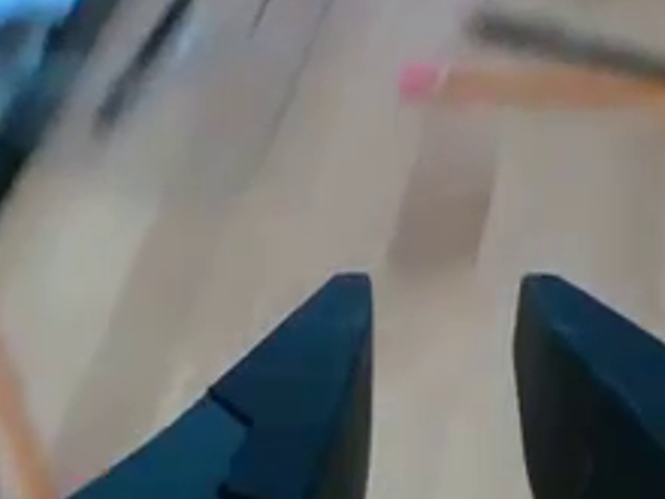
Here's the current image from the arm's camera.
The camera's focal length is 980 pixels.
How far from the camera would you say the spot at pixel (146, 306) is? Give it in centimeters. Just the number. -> 53.6
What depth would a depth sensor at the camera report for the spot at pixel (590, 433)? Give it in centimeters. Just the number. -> 8.8
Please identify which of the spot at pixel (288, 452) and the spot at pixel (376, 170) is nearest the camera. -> spot at pixel (288, 452)
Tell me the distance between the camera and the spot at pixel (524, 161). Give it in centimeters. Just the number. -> 54.5
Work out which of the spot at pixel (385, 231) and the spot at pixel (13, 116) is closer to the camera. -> spot at pixel (385, 231)
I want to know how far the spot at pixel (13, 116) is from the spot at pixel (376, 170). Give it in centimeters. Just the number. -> 24.2
